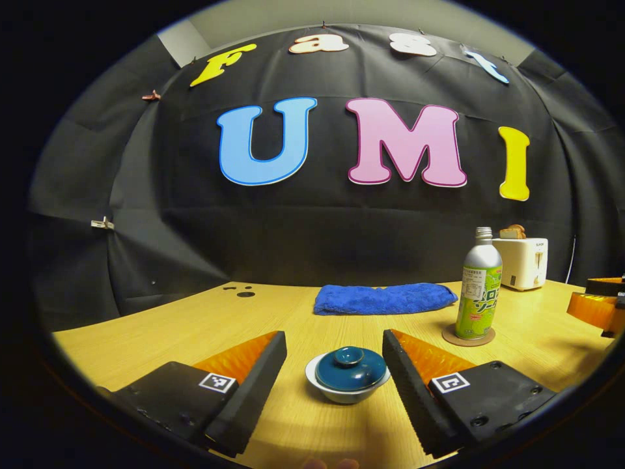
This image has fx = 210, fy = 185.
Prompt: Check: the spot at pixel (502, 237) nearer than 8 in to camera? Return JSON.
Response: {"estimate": false}

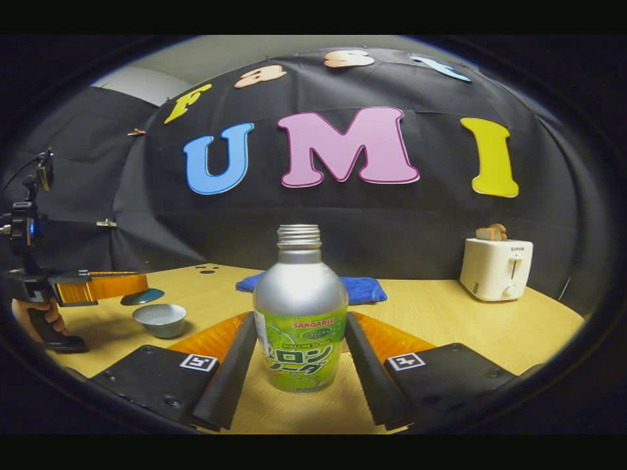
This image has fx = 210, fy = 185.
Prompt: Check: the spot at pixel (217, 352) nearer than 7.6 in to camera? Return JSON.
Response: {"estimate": true}

